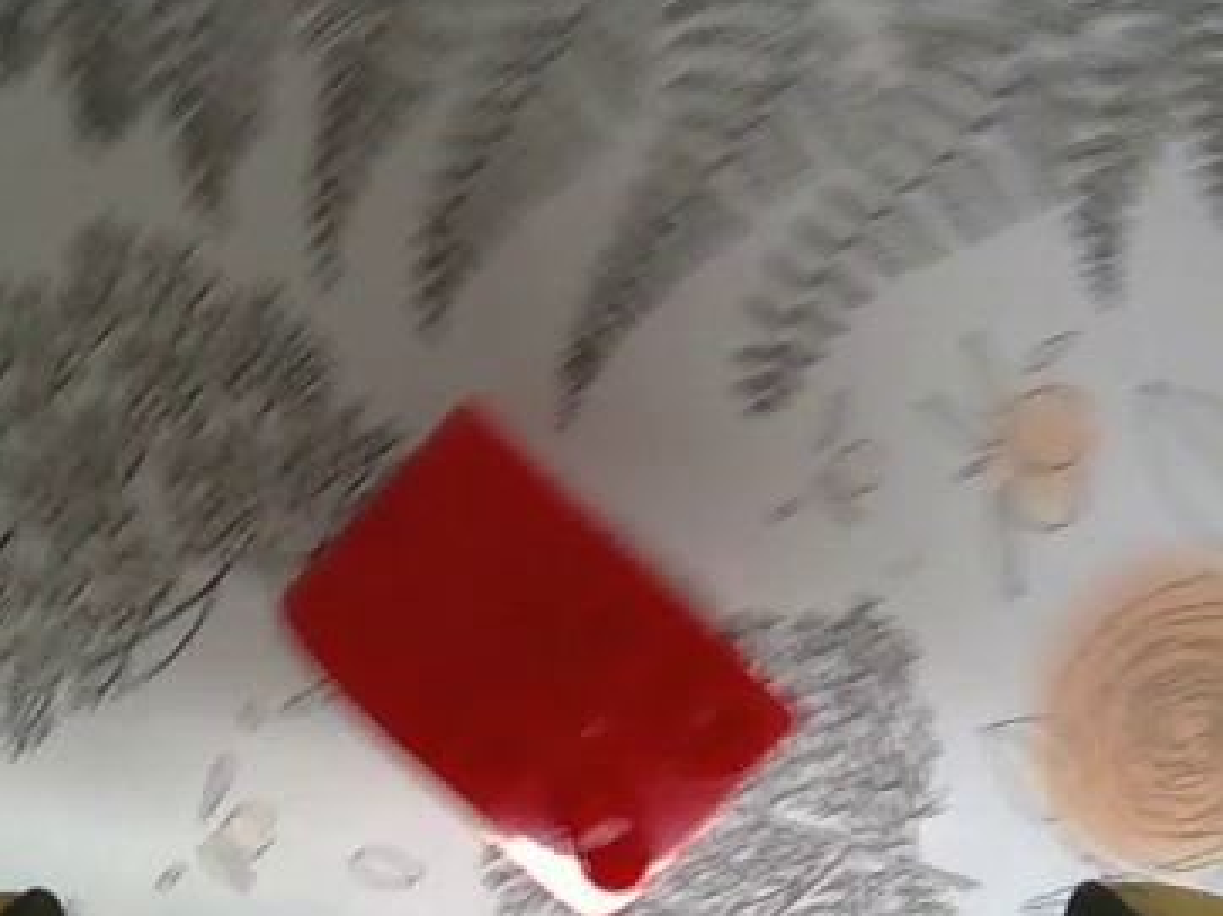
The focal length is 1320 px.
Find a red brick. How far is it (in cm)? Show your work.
Location: (535, 660)
Endpoints: (364, 507), (703, 827)
Span in the image = √((703 - 364)² + (827 - 507)²) = 466 px
Physical span ≈ 5.0 cm
Depth = focal length · physical span / span in the image = 1320 · 5.0 / 466 = 14.2 cm
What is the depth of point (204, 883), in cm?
15.1
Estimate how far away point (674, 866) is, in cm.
15.9
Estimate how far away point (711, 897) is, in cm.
16.0
